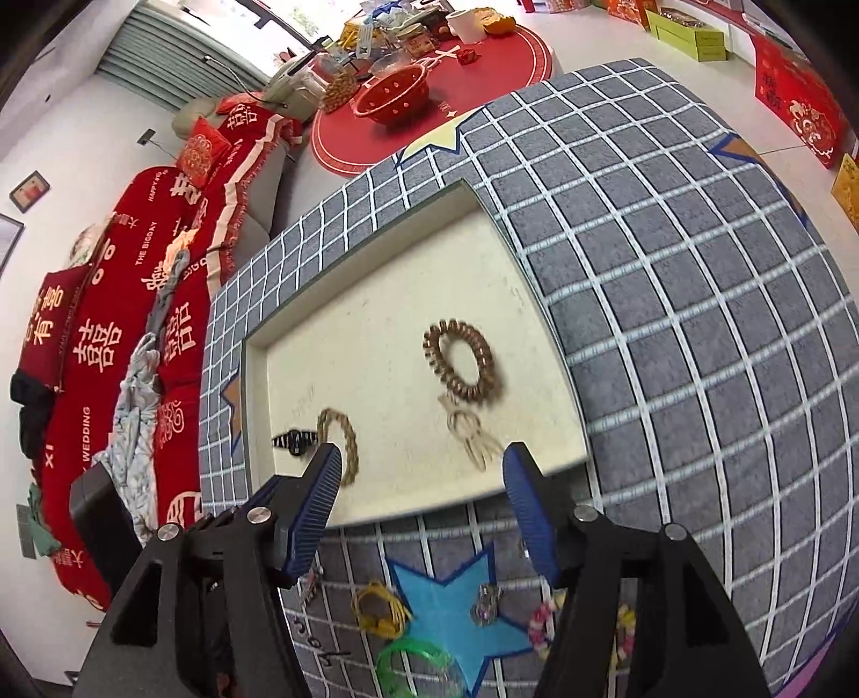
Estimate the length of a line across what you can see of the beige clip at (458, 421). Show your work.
Physical span ≈ 5.5 cm
Edges: (437, 396), (491, 459)
Span in pixels = sqrt((491 - 437)^2 + (459 - 396)^2) = 83 px
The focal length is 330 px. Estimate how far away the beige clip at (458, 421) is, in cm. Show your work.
Depth = focal length * physical span / span in pixels = 330 * 5.5 / 83 = 21.9 cm
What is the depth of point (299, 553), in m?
0.069
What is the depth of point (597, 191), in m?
0.193
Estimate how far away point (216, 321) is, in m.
0.477
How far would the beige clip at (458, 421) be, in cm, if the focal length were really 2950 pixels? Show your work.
Depth = focal length * physical span / span in pixels = 2950 * 5.5 / 83 = 195.5 cm
